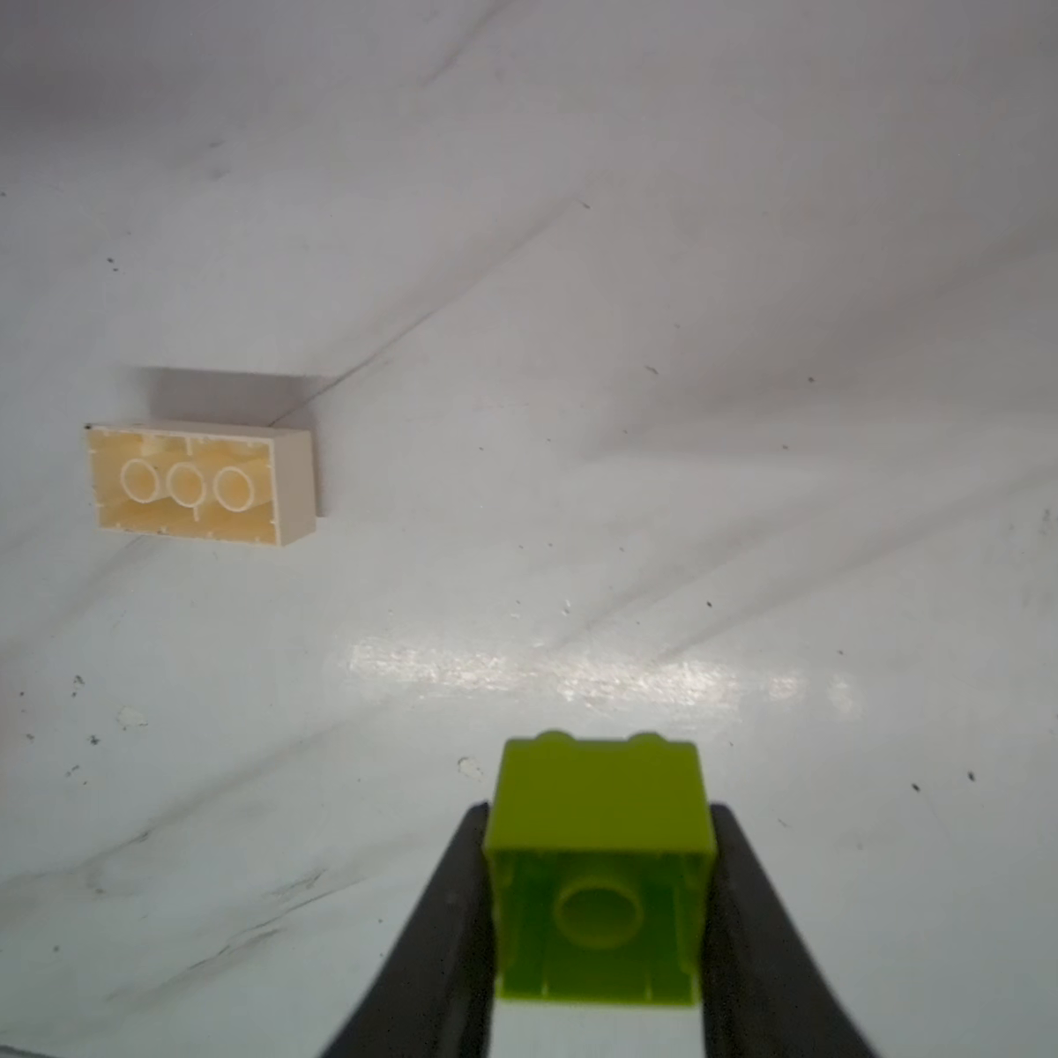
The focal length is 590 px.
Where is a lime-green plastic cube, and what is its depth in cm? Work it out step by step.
Location: (599, 835)
Edges: (488, 864), (711, 870)
Size in pixels = √((711 - 488)² + (870 - 864)²) = 223 px
Physical size ≈ 3.1 cm
Distance = focal length × physical size / size in pixels = 590 × 3.1 / 223 = 8.2 cm
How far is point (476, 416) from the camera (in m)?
0.185
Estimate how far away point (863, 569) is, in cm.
17.9
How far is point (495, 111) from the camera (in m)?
0.165
